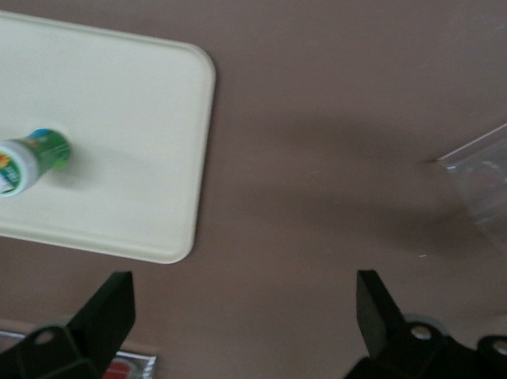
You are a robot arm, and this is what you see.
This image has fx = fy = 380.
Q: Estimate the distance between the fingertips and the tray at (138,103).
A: Around 0.323m to the tray at (138,103).
